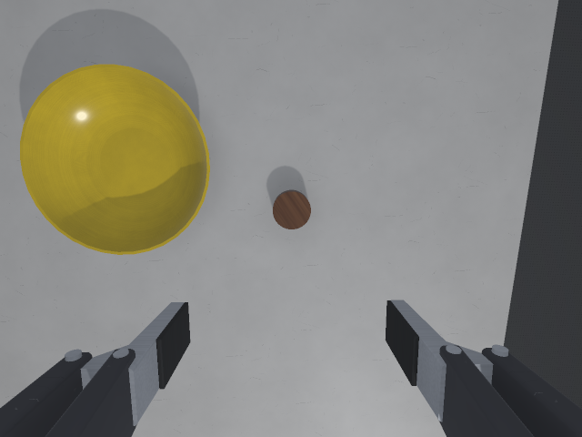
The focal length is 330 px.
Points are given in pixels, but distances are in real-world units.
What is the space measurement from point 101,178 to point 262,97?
0.203 m

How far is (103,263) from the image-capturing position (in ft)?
1.281

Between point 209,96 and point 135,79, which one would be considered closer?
point 135,79

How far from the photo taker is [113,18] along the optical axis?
1.136ft

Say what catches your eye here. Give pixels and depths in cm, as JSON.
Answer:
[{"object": "bowl", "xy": [115, 159], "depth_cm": 36.7}, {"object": "cylinder", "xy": [291, 209], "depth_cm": 36.2}]

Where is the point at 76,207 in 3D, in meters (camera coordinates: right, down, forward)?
(-0.233, -0.012, 0.356)

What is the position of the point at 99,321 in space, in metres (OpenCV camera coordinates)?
(-0.236, 0.127, 0.403)

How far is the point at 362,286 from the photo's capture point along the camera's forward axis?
40.1 cm

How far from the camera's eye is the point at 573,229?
1173 millimetres

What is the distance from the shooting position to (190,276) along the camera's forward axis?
0.395 metres

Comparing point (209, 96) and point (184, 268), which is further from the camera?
point (184, 268)

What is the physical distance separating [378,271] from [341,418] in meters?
0.205

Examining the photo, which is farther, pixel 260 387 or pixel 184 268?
pixel 260 387

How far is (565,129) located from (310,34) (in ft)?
3.917

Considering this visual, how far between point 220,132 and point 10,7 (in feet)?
0.819

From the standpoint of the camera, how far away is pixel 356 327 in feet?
1.345

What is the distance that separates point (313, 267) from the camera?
396mm

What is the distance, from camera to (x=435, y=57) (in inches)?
14.11
